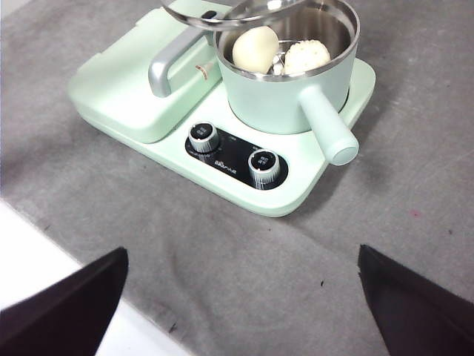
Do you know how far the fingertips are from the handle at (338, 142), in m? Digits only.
0.198
